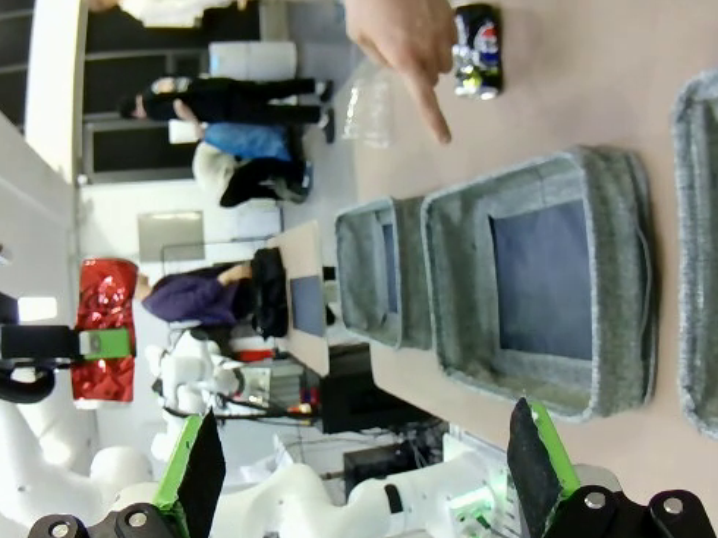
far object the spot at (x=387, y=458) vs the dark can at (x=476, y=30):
the spot at (x=387, y=458)
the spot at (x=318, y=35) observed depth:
430 centimeters
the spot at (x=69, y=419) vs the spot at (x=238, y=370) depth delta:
198 centimeters
